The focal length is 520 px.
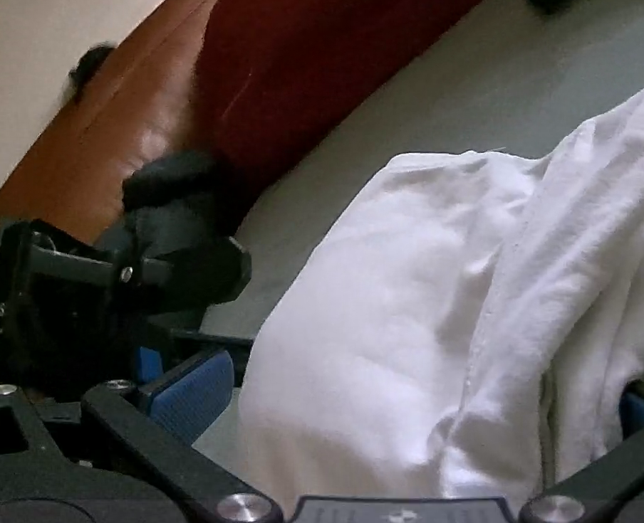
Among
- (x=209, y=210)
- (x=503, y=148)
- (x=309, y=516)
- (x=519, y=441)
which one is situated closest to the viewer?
(x=309, y=516)

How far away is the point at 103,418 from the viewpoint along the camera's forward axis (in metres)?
0.08

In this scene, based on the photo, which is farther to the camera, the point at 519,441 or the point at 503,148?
the point at 503,148

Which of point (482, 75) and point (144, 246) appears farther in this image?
point (144, 246)

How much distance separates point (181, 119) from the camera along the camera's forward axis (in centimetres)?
145.9

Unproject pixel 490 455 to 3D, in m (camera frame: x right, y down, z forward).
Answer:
(0.033, 0.040, 0.100)

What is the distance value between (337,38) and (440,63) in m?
0.26

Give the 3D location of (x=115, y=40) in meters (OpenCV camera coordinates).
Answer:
(-0.659, -0.658, 1.455)

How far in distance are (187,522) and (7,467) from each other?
0.03 metres

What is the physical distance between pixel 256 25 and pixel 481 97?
2.269ft

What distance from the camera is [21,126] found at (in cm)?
129.2

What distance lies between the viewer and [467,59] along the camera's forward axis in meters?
0.62

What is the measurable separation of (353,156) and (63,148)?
3.102 feet

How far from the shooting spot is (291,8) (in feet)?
2.97

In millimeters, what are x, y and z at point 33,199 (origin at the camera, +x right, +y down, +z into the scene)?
(-767, -148, 1249)

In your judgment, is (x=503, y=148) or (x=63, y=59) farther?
(x=63, y=59)

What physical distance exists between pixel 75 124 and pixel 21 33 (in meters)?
0.37

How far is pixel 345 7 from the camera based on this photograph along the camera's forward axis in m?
0.83

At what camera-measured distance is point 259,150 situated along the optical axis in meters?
1.10

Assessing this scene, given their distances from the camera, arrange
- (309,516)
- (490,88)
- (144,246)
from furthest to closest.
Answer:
(144,246) > (490,88) > (309,516)

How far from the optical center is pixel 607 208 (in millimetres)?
103

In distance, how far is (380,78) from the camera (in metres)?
0.89

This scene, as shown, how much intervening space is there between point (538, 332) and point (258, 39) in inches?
42.79
